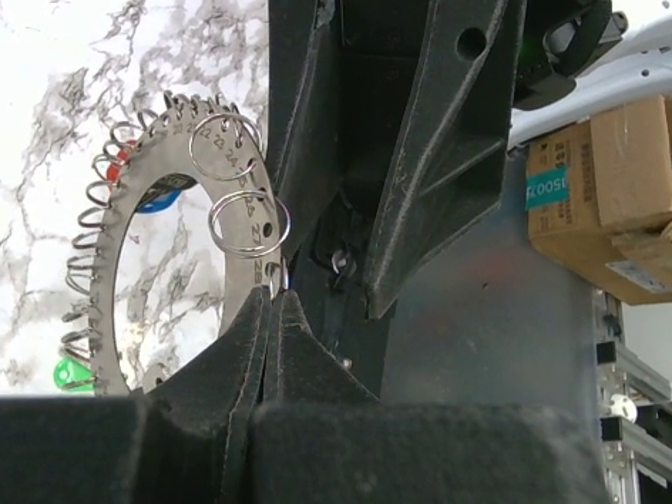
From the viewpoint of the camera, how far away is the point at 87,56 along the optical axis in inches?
17.83

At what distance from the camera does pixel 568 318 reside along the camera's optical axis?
2.660ft

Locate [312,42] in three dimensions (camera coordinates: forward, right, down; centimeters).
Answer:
(17.3, -0.7, -6.6)

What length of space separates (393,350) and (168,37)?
37.8 centimetres

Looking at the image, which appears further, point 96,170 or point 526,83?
point 96,170

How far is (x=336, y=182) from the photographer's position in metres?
0.214

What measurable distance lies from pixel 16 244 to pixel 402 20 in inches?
12.43

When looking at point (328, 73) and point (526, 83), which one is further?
point (526, 83)

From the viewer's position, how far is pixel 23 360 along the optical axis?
1.160 feet

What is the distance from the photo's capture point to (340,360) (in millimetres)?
521

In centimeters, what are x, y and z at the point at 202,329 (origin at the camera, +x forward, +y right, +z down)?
(44.5, -10.7, 6.2)

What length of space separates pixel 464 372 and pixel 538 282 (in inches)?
9.03

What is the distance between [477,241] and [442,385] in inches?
8.39

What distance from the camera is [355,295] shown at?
21.94 inches

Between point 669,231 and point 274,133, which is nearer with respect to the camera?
point 274,133

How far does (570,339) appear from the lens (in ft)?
2.609

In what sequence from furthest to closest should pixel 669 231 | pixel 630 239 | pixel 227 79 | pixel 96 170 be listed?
1. pixel 630 239
2. pixel 669 231
3. pixel 227 79
4. pixel 96 170

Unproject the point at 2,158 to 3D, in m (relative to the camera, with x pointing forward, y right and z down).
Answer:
(0.382, -0.241, -0.067)

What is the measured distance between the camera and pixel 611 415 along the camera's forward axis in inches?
30.76

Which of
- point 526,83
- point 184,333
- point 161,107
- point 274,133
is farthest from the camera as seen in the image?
point 161,107

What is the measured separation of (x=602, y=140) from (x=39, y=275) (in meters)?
0.685

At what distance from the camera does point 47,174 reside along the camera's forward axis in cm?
40.1
